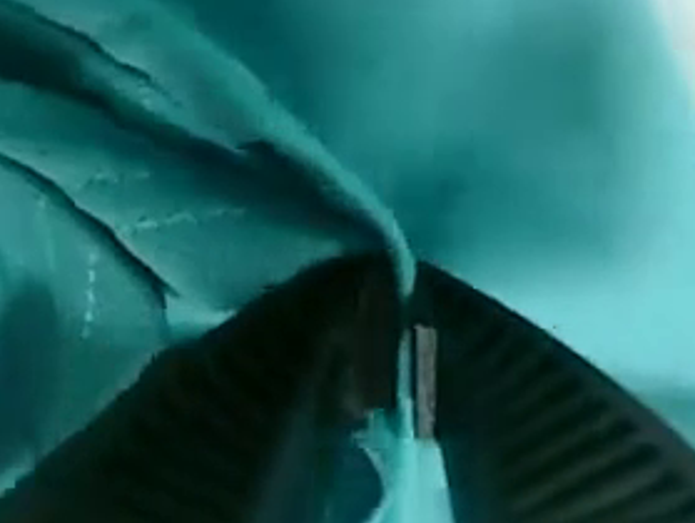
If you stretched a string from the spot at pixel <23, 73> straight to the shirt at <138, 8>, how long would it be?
1.7 centimetres
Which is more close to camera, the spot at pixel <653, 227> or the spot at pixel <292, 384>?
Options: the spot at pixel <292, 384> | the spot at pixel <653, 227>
the spot at pixel <292, 384>
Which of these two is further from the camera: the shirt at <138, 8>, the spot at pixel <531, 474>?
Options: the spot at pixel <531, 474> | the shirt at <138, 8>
the shirt at <138, 8>
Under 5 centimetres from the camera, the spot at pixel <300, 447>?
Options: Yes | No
No
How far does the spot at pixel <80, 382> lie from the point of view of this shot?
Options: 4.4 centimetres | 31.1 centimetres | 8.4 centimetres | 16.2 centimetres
16.2 centimetres
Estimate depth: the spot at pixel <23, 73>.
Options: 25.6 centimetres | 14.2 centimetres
14.2 centimetres
